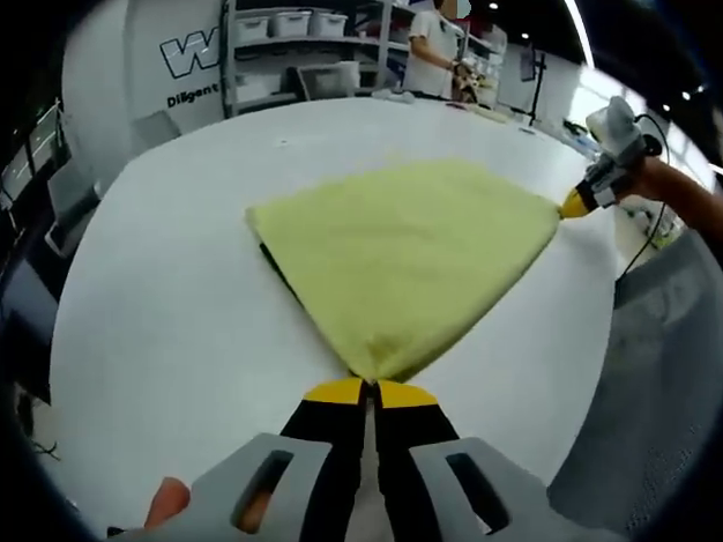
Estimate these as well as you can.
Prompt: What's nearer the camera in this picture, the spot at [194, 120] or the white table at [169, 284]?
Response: white table at [169, 284]

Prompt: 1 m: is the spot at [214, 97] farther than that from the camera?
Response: Yes

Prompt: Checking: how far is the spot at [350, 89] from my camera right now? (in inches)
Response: 46.9

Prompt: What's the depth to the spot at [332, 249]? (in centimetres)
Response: 19.7

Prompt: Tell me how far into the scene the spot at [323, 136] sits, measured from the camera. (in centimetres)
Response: 44.3

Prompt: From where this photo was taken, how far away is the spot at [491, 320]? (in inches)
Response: 6.4

